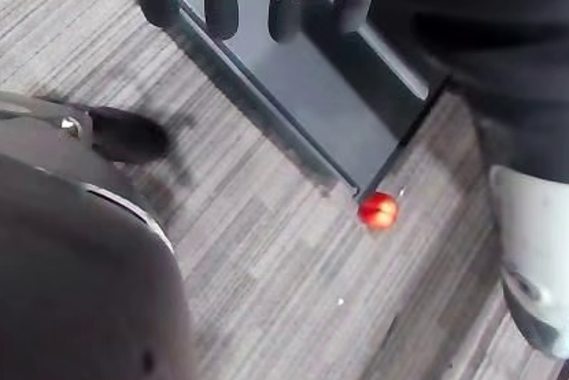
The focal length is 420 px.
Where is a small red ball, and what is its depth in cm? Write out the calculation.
Pixel: (380, 209)
Opposite edges: (359, 204), (395, 216)
Apparent span = sqrt((395 - 359)^2 + (216 - 204)^2) = 38 px
Physical span: about 5.9 cm
Depth = focal length * physical span / apparent span = 420 * 5.9 / 38 = 65.2 cm
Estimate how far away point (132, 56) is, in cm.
55.5
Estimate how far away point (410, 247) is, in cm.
74.3
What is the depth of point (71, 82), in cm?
52.8
